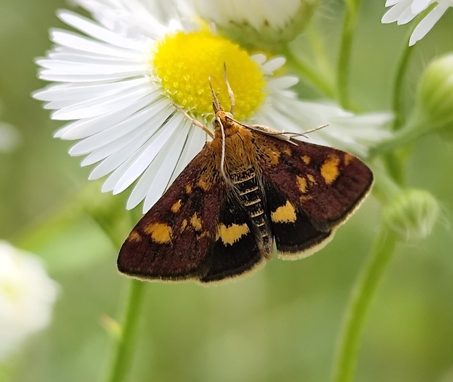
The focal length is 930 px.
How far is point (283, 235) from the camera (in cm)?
5.7
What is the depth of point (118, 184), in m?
0.054
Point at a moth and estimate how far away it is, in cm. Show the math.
Pixel: (245, 204)
Opposite edges: (117, 259), (361, 161)
Apparent size = √((361 - 117)² + (259 - 161)²) = 263 px
True size ≈ 1.6 cm
Distance = focal length · true size / apparent size = 930 · 1.6 / 263 = 5.7 cm
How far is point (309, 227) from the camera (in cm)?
5.6
